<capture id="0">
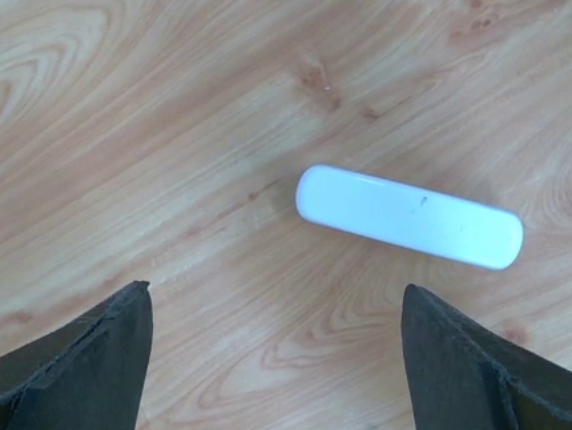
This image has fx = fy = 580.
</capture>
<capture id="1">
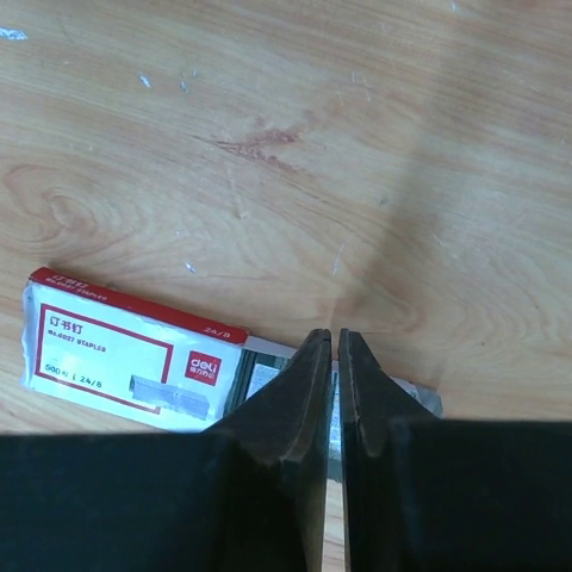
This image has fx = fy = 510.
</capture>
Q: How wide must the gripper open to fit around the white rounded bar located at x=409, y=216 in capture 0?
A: 2.8 centimetres
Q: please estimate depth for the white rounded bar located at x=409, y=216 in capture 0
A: 26.2 centimetres
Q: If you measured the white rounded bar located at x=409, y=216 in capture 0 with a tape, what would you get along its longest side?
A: 10.4 centimetres
